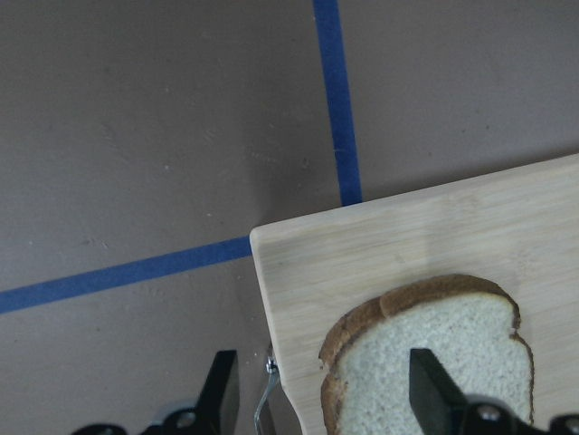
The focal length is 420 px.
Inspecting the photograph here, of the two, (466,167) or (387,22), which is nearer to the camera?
(387,22)

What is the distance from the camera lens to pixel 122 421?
20.7 centimetres

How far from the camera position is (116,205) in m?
0.173

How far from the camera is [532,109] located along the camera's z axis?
0.192 meters

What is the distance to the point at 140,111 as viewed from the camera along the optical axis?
0.537 feet

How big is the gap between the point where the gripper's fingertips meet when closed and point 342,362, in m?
0.029

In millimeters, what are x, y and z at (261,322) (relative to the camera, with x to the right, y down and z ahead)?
(-16, 52, 203)

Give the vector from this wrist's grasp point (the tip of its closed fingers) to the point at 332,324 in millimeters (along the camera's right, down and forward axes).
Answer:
(7, -9, 34)

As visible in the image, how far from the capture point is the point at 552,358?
0.225 m

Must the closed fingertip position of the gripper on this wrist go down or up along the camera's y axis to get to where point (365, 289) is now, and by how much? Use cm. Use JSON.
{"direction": "up", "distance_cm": 2.6}

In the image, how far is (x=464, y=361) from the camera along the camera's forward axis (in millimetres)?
200

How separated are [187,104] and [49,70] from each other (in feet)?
0.166

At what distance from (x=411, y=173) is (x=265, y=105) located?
73 millimetres

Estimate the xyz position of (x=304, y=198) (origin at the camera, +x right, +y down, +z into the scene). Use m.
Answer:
(0.004, -0.007, 0.186)

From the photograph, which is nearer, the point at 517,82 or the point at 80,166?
the point at 80,166

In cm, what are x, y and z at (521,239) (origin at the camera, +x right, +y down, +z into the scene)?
(10.6, 1.2, 19.6)

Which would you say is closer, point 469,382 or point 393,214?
point 393,214

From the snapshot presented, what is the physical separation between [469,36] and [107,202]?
0.548ft

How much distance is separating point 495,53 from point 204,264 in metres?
0.157

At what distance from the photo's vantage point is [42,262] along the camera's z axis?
0.175 meters

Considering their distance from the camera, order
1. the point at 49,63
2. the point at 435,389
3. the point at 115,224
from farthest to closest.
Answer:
1. the point at 115,224
2. the point at 49,63
3. the point at 435,389

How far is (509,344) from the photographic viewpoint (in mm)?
199

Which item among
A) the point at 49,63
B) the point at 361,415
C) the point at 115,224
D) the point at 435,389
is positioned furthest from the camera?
the point at 361,415

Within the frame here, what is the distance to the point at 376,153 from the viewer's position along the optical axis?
0.186m

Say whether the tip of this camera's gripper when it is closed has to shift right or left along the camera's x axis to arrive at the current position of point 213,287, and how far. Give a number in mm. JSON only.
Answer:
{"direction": "left", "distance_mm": 48}

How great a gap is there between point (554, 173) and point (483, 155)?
0.031 meters

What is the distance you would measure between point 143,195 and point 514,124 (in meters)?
0.169
